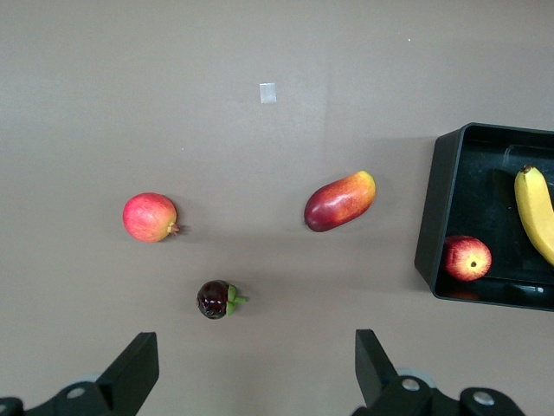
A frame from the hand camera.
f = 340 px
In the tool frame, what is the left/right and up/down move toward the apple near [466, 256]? right 28 cm / down 3 cm
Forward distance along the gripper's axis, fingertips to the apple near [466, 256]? around 33 cm
